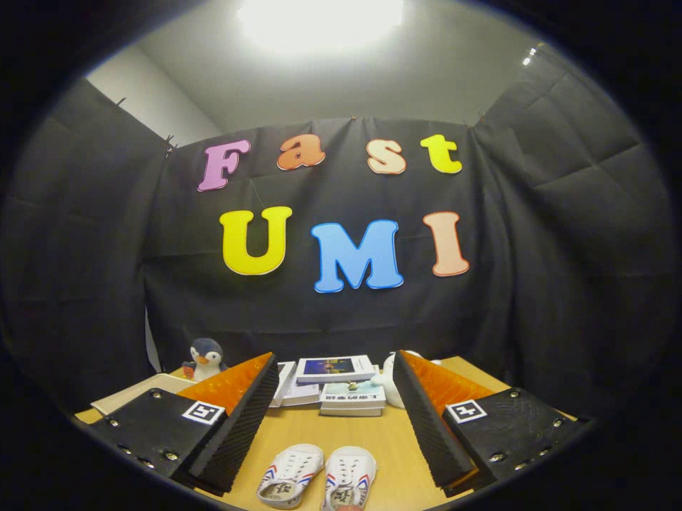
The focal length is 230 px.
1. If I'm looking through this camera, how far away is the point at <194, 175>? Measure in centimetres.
101.5
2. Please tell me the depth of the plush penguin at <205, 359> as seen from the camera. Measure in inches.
20.9
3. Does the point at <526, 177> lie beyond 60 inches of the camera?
no
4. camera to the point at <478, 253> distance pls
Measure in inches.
37.3
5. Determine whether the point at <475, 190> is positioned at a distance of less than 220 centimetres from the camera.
yes
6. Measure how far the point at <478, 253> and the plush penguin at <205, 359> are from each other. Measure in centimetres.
116.7
